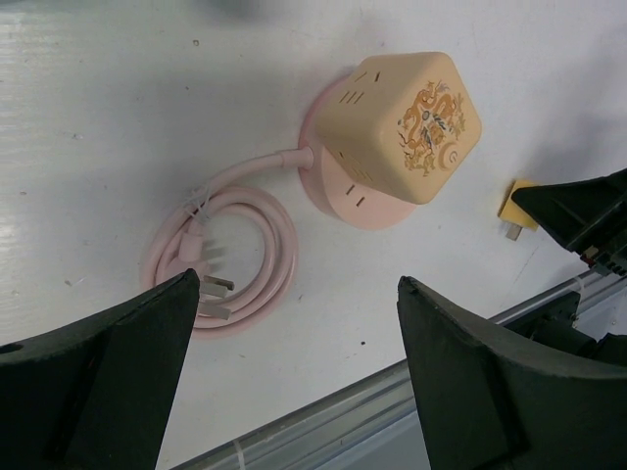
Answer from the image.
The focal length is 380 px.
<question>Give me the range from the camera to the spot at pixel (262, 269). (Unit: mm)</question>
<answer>Looks like 259 millimetres.</answer>
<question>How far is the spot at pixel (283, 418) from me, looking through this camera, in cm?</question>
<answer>Depth: 32 centimetres.</answer>
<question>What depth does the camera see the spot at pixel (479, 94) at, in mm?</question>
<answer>Roughly 315 millimetres.</answer>
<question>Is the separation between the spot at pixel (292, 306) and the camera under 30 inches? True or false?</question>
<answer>True</answer>
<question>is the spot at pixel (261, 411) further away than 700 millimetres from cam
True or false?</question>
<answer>False</answer>
